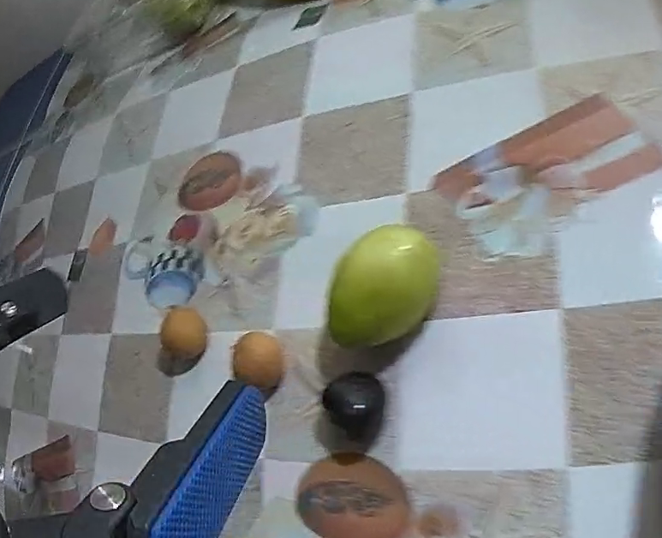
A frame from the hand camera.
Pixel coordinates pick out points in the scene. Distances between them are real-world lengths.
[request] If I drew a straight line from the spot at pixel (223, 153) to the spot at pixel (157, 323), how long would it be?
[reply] approx. 0.111 m
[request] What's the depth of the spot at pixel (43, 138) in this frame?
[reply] approx. 0.495 m
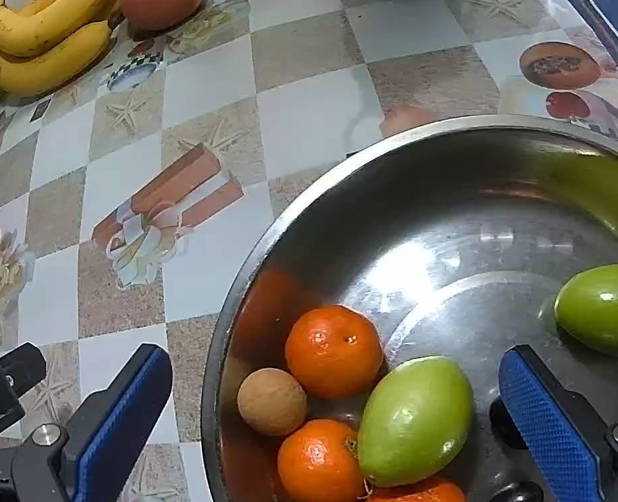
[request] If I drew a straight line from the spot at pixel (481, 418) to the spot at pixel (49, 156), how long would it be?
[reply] approx. 0.338 m
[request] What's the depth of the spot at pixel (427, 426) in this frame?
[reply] approx. 0.119 m
